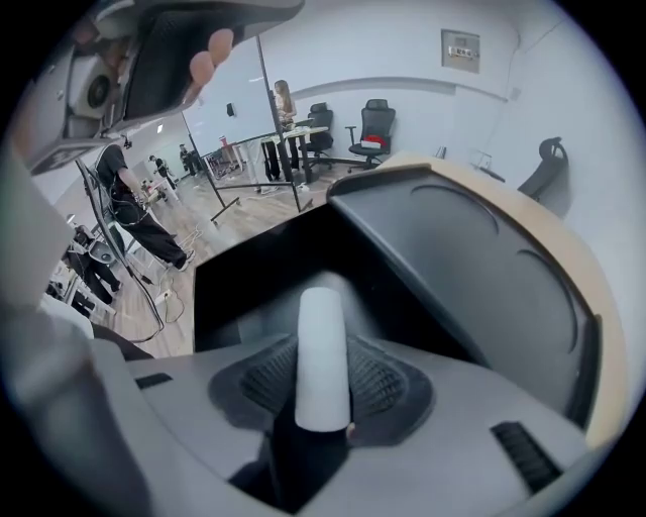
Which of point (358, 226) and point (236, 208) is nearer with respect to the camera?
point (358, 226)

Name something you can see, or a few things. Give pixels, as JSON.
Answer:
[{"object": "white cylinder", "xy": [321, 353]}, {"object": "black box", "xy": [474, 272]}]

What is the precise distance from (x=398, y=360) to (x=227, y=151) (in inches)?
245.99

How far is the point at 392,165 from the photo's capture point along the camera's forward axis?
36.6 cm

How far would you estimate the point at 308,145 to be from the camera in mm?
2512

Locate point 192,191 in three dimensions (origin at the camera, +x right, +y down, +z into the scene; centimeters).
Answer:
(-380.6, -194.2, 333.3)

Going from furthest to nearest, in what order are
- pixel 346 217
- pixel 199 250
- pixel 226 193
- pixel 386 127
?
pixel 226 193 → pixel 386 127 → pixel 199 250 → pixel 346 217

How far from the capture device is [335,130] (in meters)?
2.401

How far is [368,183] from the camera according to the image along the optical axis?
0.460 ft

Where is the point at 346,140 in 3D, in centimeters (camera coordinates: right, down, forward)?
(41.5, -224.5, 245.1)

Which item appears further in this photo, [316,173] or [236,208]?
[316,173]

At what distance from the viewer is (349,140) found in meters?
2.420

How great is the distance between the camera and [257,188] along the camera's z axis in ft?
7.676

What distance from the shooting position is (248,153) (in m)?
1.682

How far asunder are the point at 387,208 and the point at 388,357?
10.6cm

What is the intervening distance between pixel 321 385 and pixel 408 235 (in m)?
0.106

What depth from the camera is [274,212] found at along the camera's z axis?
1884mm

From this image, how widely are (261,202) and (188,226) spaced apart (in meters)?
1.396
